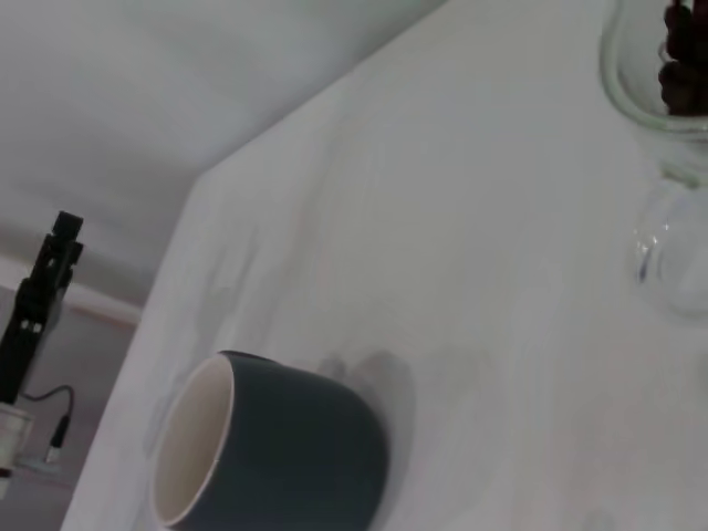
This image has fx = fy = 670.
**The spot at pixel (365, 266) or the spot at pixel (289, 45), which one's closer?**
The spot at pixel (365, 266).

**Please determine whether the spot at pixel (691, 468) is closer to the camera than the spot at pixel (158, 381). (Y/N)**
Y.

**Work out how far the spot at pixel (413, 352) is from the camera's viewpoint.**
About 0.35 m.

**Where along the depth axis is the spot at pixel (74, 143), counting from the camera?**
About 0.83 m.

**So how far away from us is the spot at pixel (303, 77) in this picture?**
About 0.63 m.

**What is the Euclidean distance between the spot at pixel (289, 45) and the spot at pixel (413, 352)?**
About 0.36 m.

